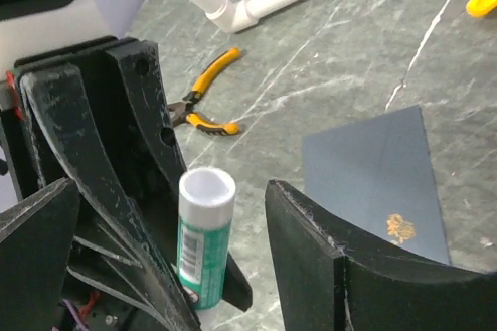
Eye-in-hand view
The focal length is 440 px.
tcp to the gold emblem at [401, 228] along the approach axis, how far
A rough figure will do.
8 centimetres ahead.
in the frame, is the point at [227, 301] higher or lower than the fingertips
The point at [227, 301] is lower in the frame.
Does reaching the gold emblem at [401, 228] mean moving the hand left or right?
Right.
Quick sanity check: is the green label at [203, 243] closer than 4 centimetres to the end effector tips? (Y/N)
Y
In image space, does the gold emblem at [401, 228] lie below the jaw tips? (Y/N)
Y.
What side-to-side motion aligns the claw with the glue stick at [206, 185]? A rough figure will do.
About 1 centimetre right, I think.
